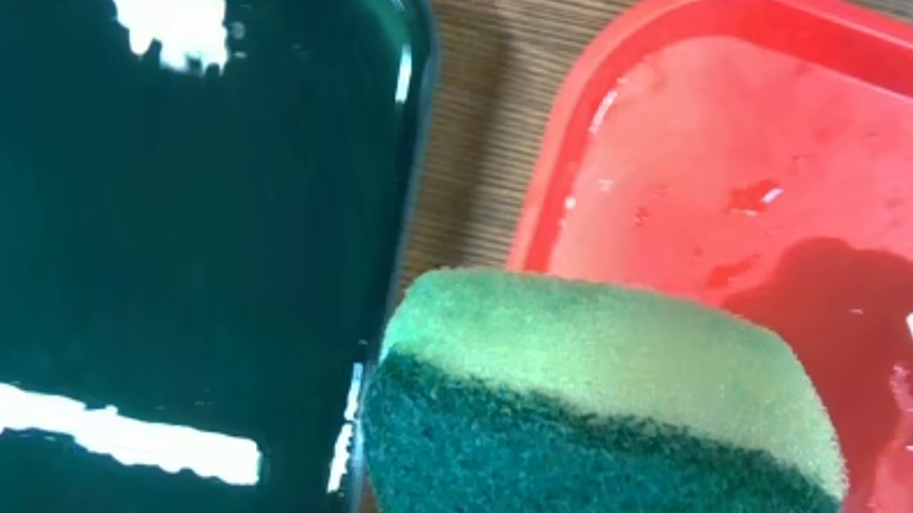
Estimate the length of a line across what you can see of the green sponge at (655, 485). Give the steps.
Real size ~ 4.9 cm
Opposite edges: (375, 483), (844, 487)
Size in the image = sqrt((844 - 375)**2 + (487 - 483)**2) = 469 px
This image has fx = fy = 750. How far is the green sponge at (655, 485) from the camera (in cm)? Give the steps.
Distance from the camera = focal length * real size / size in the image = 750 * 4.9 / 469 = 7.8 cm
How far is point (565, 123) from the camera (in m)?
0.195
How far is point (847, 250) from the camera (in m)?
0.232
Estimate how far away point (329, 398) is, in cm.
23.6
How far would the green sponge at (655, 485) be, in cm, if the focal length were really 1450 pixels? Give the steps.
Distance from the camera = focal length * real size / size in the image = 1450 * 4.9 / 469 = 15.1 cm
